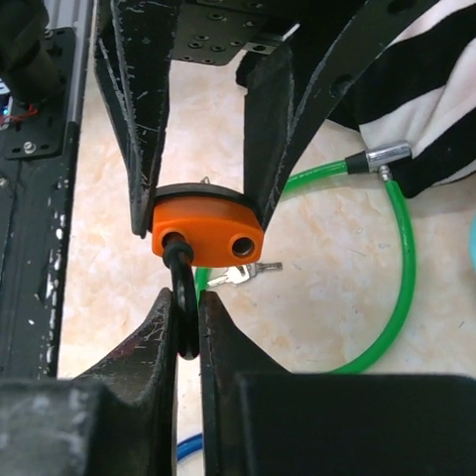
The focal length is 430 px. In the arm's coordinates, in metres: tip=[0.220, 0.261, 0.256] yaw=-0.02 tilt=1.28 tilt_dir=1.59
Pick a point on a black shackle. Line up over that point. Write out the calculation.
Black shackle: at (182, 297)
Spot straight below the gripper: (234, 376)
Gap right in the picture ≈ -0.001 m
Gap up in the picture ≈ -0.004 m
Picture right, in the arm's axes = (cos(yaw), sin(yaw)) = (cos(-0.02), sin(-0.02)) = (1.000, -0.020)
Picture up, in the arm's axes = (-sin(yaw), cos(yaw)) = (0.020, 1.000)
Move = gap right × picture right + gap up × picture up = -0.001 × (1.000, -0.020) + (-0.004) × (0.020, 1.000) = (-0.001, -0.004) m
New position = tip + move = (0.220, 0.261) + (-0.001, -0.004) = (0.219, 0.257) m
Distance to move = √((-0.001)² + (-0.004)²) = 0.004 m
Lined up to begin with (within 0.02 m)? 0.004 < 0.02, so yes
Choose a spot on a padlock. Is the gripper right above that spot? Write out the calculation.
Padlock: at (206, 230)
Spot straight below the gripper: (234, 376)
Gap right in the picture ≈ 0.004 m
Gap up in the picture ≈ 0.025 m
Picture right, in the arm's axes = (cos(yaw), sin(yaw)) = (cos(-0.02), sin(-0.02)) = (1.000, -0.020)
Picture up, in the arm's axes = (-sin(yaw), cos(yaw)) = (0.020, 1.000)
Move = gap right × picture right + gap up × picture up = 0.004 × (1.000, -0.020) + 0.025 × (0.020, 1.000) = (0.005, 0.025) m
New position = tip + move = (0.220, 0.261) + (0.005, 0.025) = (0.225, 0.286) m
Distance to move = √(0.005² + 0.025²) = 0.025 m
Lined up (within 0.02 m)? 0.025 ≥ 0.02, so no
